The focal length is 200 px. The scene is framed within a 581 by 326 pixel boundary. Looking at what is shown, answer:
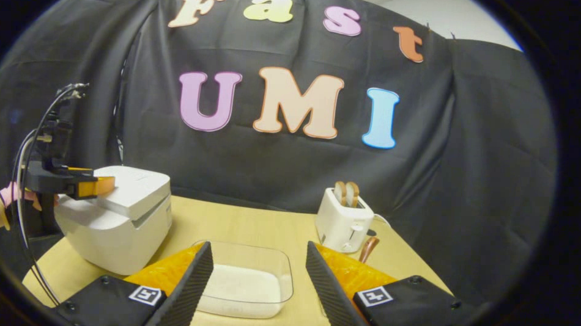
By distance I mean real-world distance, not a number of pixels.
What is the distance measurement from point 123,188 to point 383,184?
96.6 centimetres

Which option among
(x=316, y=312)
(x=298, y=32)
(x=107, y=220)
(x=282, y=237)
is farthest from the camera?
(x=298, y=32)

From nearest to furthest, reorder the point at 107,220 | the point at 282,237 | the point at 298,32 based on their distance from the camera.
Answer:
the point at 107,220, the point at 282,237, the point at 298,32

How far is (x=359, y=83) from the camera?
77.6 centimetres

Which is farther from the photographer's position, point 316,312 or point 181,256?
point 316,312

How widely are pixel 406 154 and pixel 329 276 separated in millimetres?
925

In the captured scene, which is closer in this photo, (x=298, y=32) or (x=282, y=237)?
(x=282, y=237)

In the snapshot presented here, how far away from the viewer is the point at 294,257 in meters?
0.499

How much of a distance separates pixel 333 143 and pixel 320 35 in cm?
58.8

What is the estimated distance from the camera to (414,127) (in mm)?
814

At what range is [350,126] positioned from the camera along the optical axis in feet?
2.664

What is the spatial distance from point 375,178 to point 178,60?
105.6 cm

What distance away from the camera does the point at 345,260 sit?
0.113 m

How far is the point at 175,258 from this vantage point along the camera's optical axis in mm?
97

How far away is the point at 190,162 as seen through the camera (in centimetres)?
78.5

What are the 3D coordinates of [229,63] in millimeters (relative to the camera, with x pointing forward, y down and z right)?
(689, -478, -240)

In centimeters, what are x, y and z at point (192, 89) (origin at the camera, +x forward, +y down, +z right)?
(69.2, -36.1, -40.1)

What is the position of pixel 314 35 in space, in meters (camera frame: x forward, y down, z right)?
(0.706, -0.665, 0.134)

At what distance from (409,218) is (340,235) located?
0.637m

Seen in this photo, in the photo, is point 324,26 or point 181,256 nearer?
point 181,256

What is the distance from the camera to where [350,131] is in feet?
2.682

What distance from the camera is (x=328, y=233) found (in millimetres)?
545

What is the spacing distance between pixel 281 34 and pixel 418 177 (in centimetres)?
100.5
